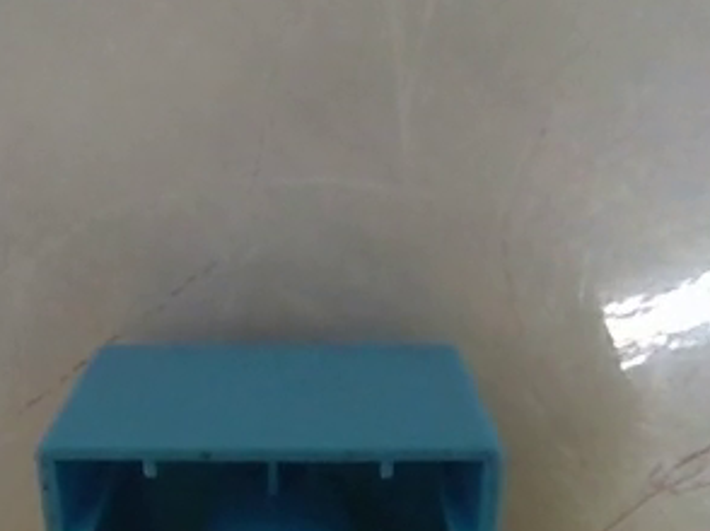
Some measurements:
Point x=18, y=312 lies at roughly 3 in from the camera.
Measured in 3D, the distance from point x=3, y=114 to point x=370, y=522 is 2 in.
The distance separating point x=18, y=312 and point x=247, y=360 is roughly 1 in.
